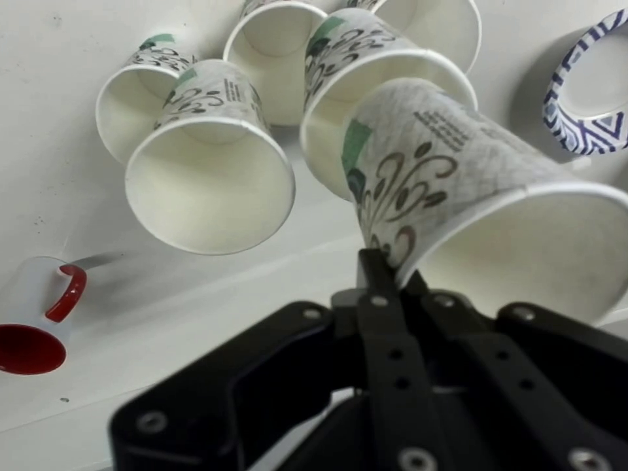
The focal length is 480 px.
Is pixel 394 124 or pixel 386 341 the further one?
pixel 394 124

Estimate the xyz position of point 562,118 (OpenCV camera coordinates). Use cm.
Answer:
(25.1, -11.8, 49.8)

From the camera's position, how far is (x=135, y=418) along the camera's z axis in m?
0.086

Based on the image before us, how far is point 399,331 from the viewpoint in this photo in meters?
0.111

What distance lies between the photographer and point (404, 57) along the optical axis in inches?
8.51

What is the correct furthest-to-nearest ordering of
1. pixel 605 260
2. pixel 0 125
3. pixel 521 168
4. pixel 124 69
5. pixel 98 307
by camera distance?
pixel 98 307 → pixel 0 125 → pixel 124 69 → pixel 605 260 → pixel 521 168

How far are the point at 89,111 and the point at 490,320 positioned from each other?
42.5cm

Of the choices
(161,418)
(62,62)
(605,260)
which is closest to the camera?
(161,418)

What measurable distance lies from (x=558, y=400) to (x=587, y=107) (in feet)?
1.697

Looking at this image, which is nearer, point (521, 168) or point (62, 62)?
point (521, 168)

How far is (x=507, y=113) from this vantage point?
1.664ft

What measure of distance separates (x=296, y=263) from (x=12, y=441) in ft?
1.871

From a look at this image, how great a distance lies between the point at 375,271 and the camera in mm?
153

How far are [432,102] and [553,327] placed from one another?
0.320 ft

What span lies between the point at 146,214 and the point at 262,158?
72 mm

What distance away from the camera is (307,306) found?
0.411 feet

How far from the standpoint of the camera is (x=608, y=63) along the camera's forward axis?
0.481 metres

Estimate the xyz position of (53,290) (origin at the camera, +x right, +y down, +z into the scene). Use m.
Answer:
(-0.285, 0.060, 0.514)

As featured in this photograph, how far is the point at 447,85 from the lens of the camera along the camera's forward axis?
0.229 metres

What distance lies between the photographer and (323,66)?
0.813 ft

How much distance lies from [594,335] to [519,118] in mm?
450

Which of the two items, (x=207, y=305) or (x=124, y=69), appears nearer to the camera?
(x=124, y=69)

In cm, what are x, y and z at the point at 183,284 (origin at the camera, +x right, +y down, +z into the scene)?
(-16.7, 6.3, 60.6)
